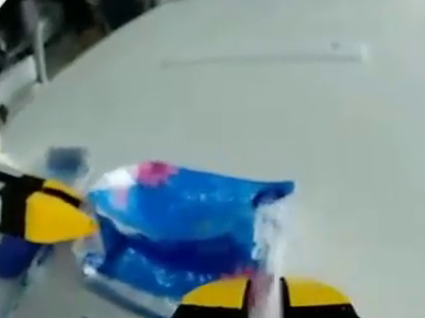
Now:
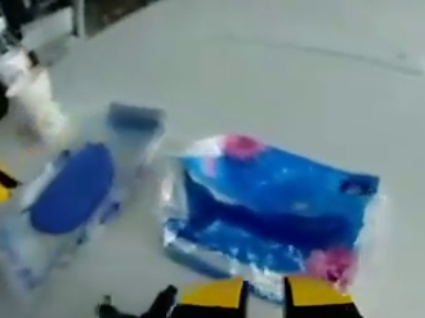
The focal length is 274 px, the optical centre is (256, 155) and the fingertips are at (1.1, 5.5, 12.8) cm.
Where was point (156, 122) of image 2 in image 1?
[78, 160]
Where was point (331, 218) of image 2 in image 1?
[223, 238]
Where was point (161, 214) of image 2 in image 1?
[80, 251]
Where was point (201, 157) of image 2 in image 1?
[110, 190]
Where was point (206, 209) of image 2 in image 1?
[117, 241]
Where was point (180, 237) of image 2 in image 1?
[99, 271]
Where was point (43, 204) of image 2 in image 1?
out of view
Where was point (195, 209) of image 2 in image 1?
[108, 242]
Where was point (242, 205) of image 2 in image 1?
[143, 234]
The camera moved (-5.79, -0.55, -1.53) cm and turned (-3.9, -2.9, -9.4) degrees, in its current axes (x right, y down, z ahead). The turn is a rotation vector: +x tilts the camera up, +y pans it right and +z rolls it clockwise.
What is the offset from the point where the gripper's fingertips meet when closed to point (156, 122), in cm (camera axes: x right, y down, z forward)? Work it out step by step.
Same point in image 1: (78, 160)
Lens distortion: too large to triangulate
Estimated depth ~ 23.1 cm
Right of the camera ~ -8.9 cm
Down from the camera ~ -3.0 cm
From the fingertips = (right, down, depth) - fingertips = (-8.9, -3.0, 23.1) - (1.1, 5.5, 12.8) = (-10.0, -8.5, 10.3) cm
If I closed now, would that point be between the fingertips? no
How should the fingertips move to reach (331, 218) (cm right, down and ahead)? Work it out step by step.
Same point in image 1: (223, 238)
Lens distortion: small
Without the rotation = (223, 238) rotated by (3.9, 2.9, 9.4) degrees = (226, 212)
Shift in x = 226 - 331 = -105 px
Pixels from centre = 226 - 256 = -30 px
Depth = (focal length * move right - pixels from centre * move ahead) / shift = (274 * (-5.79) - (-30) * (-1.53)) / (-105) = (-1586.46 - 45.9) / (-105) = -1632.36 / (-105) = 15.5 cm
Right of the camera ~ 4.5 cm
Down from the camera ~ 3.7 cm
From the fingertips = (right, down, depth) - fingertips = (4.5, 3.7, 15.5) - (1.1, 5.5, 12.8) = (3.4, -1.8, 2.7) cm
If I closed now, would that point be between the fingertips? no
